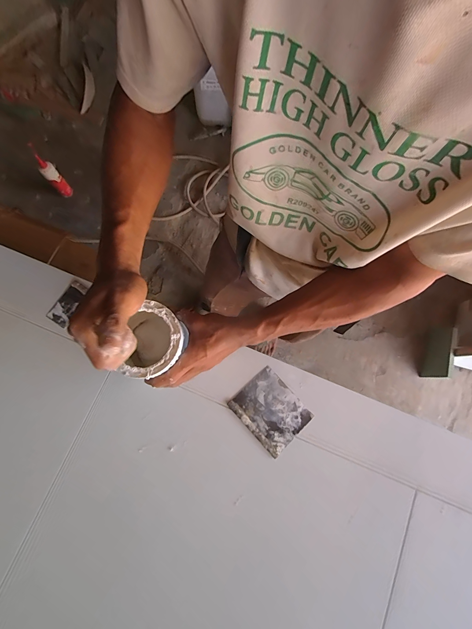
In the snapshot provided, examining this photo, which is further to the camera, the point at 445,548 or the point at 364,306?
the point at 445,548

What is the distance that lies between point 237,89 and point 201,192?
1.345 m

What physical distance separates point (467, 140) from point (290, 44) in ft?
0.472

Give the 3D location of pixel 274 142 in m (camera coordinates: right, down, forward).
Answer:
(0.038, -0.174, 0.288)

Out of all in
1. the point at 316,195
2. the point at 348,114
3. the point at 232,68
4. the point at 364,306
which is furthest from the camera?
the point at 364,306

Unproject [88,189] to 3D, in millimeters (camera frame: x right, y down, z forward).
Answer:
(-777, -659, 1501)

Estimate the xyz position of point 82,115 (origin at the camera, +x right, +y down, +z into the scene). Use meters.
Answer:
(-0.851, -1.100, 1.577)

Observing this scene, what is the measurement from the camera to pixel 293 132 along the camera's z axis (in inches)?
10.76

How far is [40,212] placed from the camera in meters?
1.411

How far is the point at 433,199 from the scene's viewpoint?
23.9 cm

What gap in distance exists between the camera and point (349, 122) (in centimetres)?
22.2

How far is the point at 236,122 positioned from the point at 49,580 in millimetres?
936

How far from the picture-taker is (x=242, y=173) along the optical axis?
12.62 inches

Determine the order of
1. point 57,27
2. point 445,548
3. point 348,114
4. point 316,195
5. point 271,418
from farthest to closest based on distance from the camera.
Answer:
point 57,27, point 445,548, point 271,418, point 316,195, point 348,114

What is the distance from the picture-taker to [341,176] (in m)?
0.274

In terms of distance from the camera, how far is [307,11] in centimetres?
18.7

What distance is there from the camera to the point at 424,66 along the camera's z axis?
168mm

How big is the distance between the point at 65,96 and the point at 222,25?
6.318 ft

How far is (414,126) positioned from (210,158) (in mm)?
1545

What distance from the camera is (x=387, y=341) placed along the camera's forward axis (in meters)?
1.318

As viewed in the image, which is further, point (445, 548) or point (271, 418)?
point (445, 548)

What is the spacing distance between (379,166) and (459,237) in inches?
4.11

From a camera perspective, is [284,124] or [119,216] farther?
[119,216]
